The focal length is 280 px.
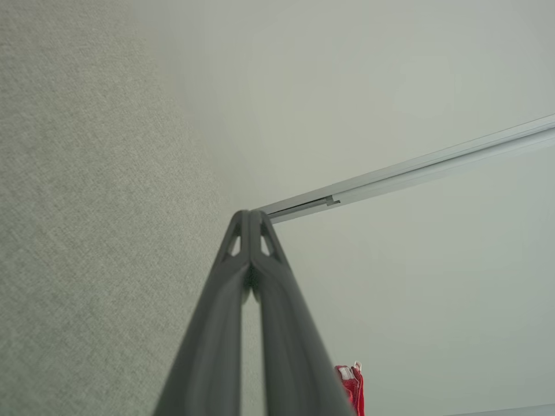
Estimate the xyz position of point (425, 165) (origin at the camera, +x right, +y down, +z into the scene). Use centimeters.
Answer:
(35.6, -10.3, 71.0)

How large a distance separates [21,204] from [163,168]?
0.138 metres

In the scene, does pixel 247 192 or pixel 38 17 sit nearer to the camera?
pixel 38 17

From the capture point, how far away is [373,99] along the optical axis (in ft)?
2.097

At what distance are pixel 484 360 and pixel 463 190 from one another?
0.490m

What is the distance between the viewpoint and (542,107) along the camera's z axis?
0.619 m

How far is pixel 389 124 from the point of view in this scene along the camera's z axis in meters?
0.663

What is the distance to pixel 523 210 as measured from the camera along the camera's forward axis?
658 mm

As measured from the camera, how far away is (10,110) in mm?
147

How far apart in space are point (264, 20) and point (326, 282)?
68.2 cm

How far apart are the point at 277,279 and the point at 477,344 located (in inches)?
37.89

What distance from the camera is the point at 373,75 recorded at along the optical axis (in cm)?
61.6

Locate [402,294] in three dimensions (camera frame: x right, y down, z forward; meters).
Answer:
(0.322, 0.225, 0.764)

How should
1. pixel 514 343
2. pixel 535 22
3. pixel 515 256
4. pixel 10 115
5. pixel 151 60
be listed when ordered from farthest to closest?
pixel 514 343 > pixel 515 256 > pixel 535 22 > pixel 151 60 > pixel 10 115

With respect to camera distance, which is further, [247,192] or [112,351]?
[247,192]

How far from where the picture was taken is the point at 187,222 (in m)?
0.277

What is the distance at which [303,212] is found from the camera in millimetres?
802

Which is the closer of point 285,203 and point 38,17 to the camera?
point 38,17

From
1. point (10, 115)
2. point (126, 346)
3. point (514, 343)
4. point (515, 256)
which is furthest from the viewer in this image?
point (514, 343)

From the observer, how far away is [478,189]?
0.699 m

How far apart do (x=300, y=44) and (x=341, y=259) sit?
0.558 m

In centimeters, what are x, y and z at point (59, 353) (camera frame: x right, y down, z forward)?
(-11.3, 7.7, 13.9)

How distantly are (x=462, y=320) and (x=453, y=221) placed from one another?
0.275 m
